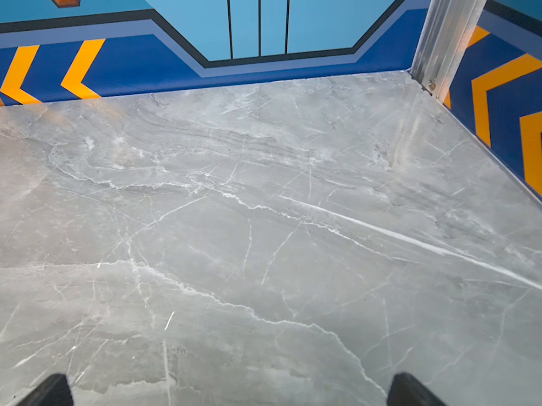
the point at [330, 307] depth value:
19.7 cm
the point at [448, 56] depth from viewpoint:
43.3 cm
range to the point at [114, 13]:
35.7 cm
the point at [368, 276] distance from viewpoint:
21.3 cm
